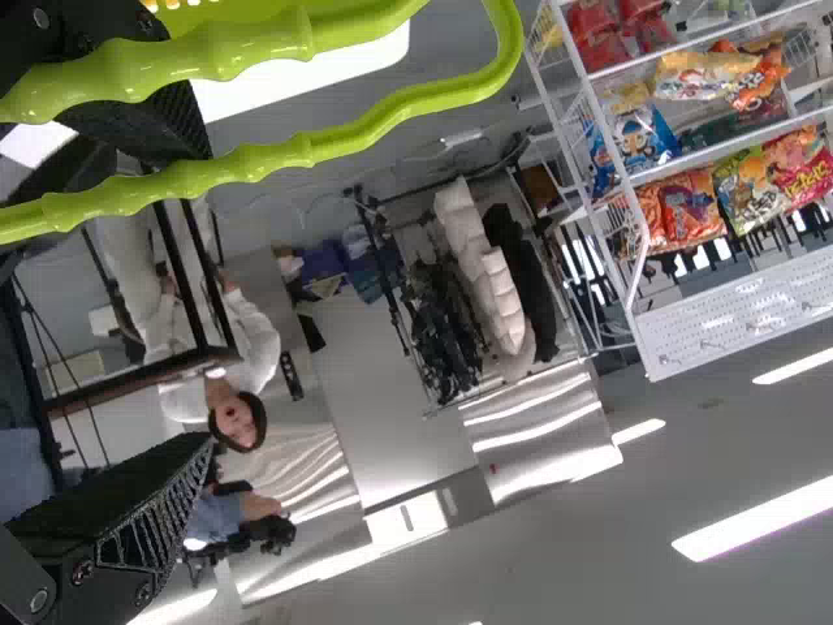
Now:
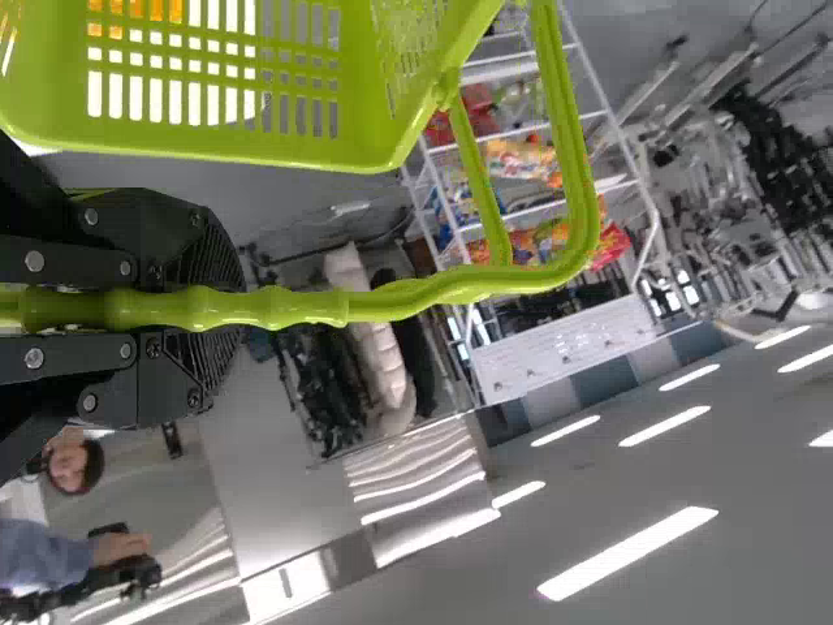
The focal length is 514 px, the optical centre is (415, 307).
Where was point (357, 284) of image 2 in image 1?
[471, 223]
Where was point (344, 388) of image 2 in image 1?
[460, 336]
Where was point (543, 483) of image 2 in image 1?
[663, 422]
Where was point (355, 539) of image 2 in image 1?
[473, 479]
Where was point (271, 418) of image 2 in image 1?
[381, 355]
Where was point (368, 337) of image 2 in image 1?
[483, 280]
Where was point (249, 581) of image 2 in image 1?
[372, 514]
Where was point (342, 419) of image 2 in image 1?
[459, 367]
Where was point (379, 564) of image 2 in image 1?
[496, 504]
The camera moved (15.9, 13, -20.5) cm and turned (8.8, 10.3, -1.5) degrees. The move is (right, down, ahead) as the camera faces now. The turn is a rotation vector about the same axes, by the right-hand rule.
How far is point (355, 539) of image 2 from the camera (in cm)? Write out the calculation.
Same point in image 1: (473, 479)
Lens distortion: small
With the camera's turn undone = (473, 479) rotated by (-8.8, -10.3, 1.5) degrees = (375, 572)
Parallax in y = 572 − 539 = 33 px
Pixels from centre = 572 − 307 = 265 px
Depth = (focal length × move down − pixels from centre × move ahead) ÷ parallax = (514 × 13 − 265 × (-20.5)) ÷ 33 = (6682 − (-5432.5)) ÷ 33 = 12114.5 ÷ 33 = 367.1 cm
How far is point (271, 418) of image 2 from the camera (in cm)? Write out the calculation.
Same point in image 1: (381, 355)
Lens distortion: small
With the camera's turn undone = (381, 355) rotated by (-8.8, -10.3, 1.5) degrees = (281, 437)
Parallax in y = 437 − 418 = 19 px
Pixels from centre = 437 − 307 = 130 px
Depth = (focal length × move down − pixels from centre × move ahead) ÷ parallax = (514 × 13 − 130 × (-20.5)) ÷ 19 = (6682 − (-2665)) ÷ 19 = 9347 ÷ 19 = 491.9 cm
